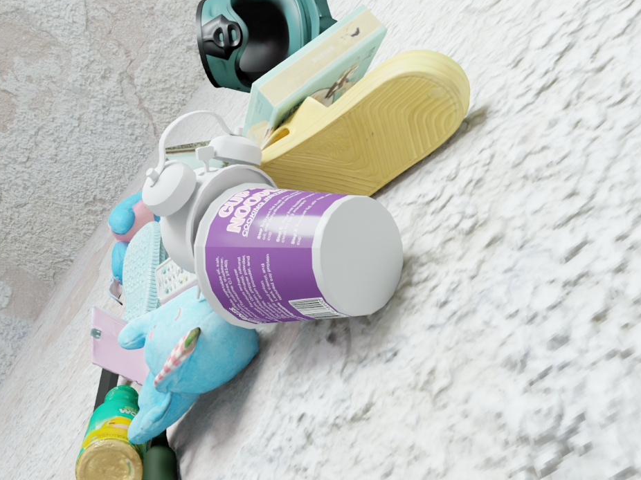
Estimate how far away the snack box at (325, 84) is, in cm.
67.7
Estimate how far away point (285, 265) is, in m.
0.423
